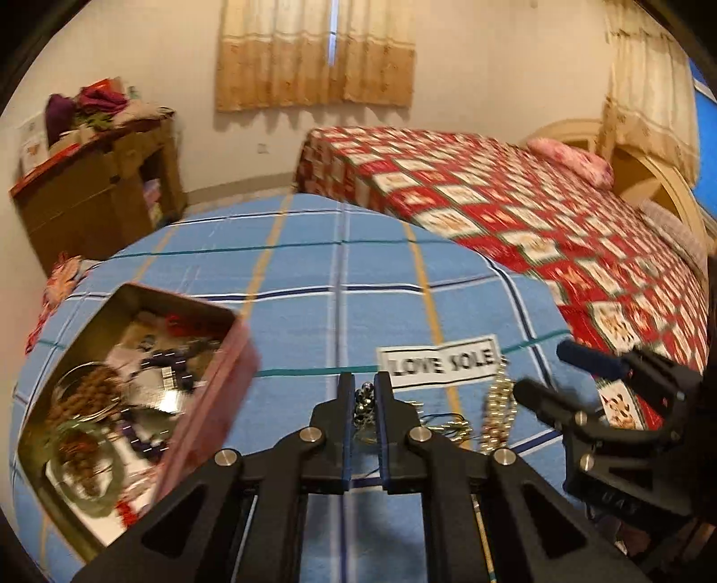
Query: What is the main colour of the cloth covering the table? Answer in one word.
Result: Blue
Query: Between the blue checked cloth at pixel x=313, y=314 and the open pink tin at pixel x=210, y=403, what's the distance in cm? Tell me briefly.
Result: About 11.5 cm, straight-line.
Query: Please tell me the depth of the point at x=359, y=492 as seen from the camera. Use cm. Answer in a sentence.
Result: The point at x=359, y=492 sits about 13.1 cm away.
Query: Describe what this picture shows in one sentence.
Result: Black robot grippers reach over a cloth-covered table holding a box of jewellery, some strings of beads and a printed label, with a bed and a curtained window in the room behind.
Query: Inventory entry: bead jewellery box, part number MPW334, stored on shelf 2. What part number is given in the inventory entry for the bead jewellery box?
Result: Part number MPW334
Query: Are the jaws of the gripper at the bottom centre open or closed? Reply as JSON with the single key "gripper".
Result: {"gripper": "closed"}
